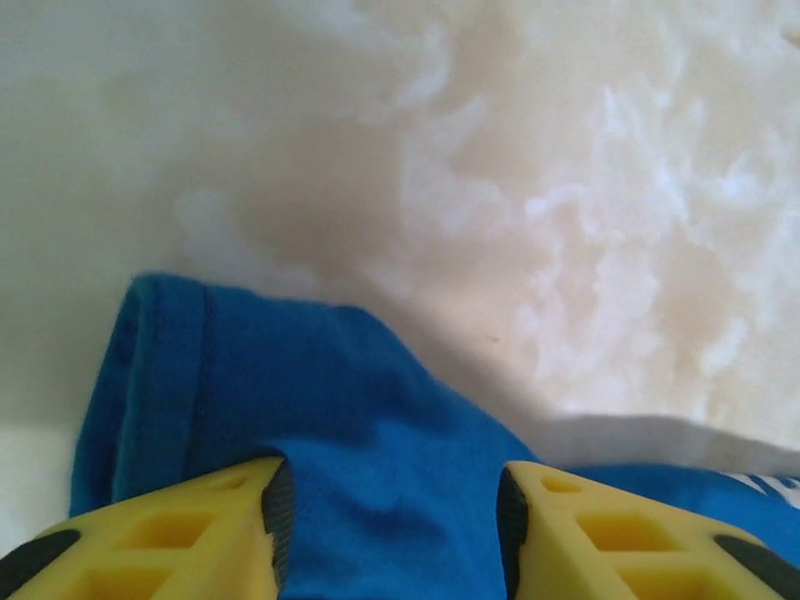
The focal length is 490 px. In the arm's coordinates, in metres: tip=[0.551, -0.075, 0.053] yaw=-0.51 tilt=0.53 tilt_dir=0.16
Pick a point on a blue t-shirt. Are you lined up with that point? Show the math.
Blue t-shirt: pixel (314, 389)
Spot straight below the gripper: (371, 457)
Error right in the picture ≈ -0.013 m
Error up in the picture ≈ 0.017 m
Picture right, in the arm's axes = (cos(yaw), sin(yaw)) = (cos(-0.51), sin(-0.51)) = (0.873, -0.488)
Picture up, in the arm's axes = (-sin(yaw), cos(yaw)) = (0.488, 0.873)
Move = error right × picture right + error up × picture up = -0.013 × (0.873, -0.488) + 0.017 × (0.488, 0.873) = (-0.003, 0.021) m
New position = tip + move = (0.551, -0.075) + (-0.003, 0.021) = (0.548, -0.054) m
Length of the move = √((-0.003)² + 0.021²) = 0.021 m
Lined up (within 0.02 m)? 0.021 ≥ 0.02, so no
